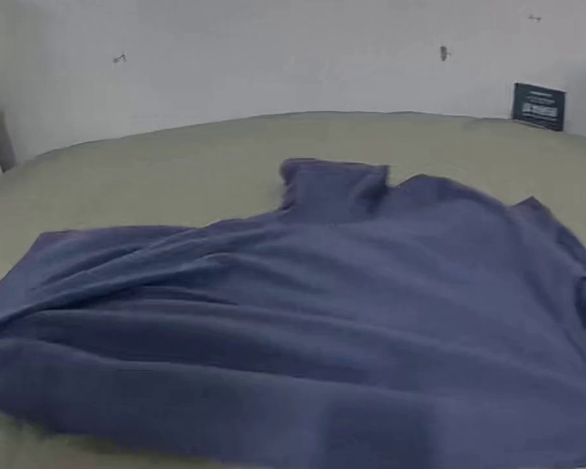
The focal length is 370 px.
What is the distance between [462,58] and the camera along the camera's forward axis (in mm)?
945

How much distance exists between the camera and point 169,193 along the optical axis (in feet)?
1.631

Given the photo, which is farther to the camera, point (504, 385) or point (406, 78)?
point (406, 78)

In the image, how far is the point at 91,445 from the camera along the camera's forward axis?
0.175m

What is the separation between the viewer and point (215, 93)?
3.653ft

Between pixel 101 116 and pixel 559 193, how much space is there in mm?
1335

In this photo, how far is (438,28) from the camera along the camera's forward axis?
0.920m

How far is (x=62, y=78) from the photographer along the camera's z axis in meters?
1.127

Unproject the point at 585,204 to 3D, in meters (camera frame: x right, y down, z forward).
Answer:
(0.374, -0.064, 0.387)

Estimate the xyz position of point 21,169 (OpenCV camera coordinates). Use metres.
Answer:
(-0.953, -0.290, 1.101)

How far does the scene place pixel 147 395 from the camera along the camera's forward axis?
0.600 ft

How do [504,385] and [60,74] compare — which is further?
[60,74]

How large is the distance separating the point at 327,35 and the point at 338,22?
0.164 feet

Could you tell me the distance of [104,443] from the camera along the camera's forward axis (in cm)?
17.3

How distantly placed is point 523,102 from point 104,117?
134.9 centimetres

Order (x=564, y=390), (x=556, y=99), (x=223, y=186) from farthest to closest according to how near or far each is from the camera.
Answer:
(x=556, y=99), (x=223, y=186), (x=564, y=390)

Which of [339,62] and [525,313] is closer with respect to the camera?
[525,313]

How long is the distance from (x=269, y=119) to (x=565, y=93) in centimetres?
89.7

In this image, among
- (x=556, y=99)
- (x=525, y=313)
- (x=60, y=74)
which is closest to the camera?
(x=525, y=313)

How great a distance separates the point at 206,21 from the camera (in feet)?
3.303

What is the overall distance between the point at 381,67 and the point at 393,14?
0.537ft

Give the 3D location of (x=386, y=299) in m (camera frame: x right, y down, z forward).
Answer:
(0.064, 0.043, 0.244)

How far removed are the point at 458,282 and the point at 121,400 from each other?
0.791ft
